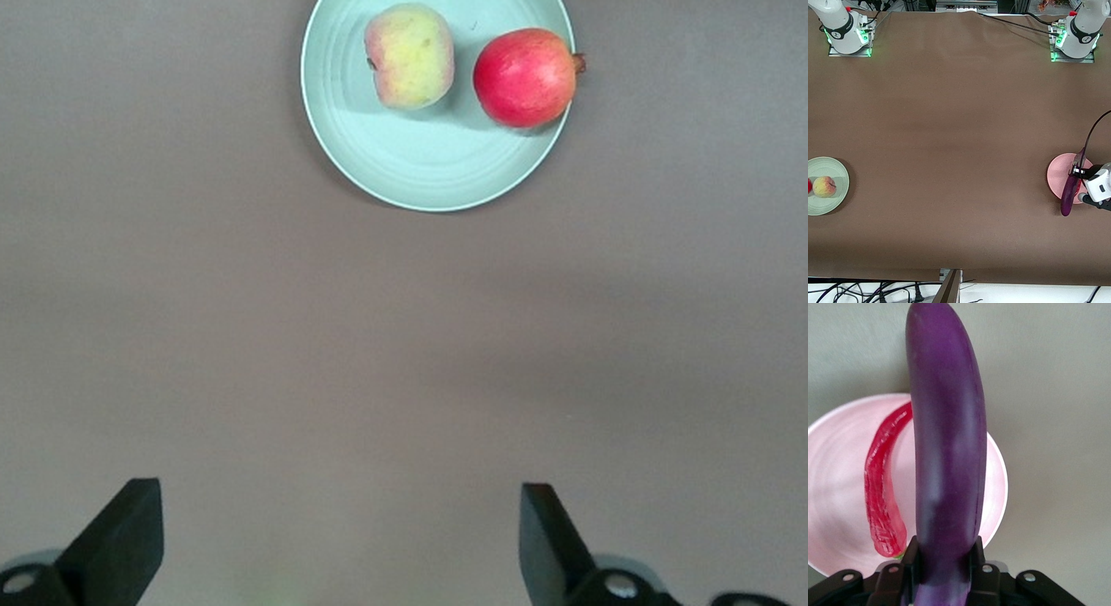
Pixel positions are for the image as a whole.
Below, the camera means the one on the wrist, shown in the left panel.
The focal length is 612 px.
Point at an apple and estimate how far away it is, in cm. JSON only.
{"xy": [525, 77], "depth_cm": 45.3}
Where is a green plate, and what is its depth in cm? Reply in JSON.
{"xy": [430, 171], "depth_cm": 53.6}
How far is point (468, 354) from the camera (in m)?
0.587
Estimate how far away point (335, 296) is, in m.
0.572
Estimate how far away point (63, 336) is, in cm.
58.1
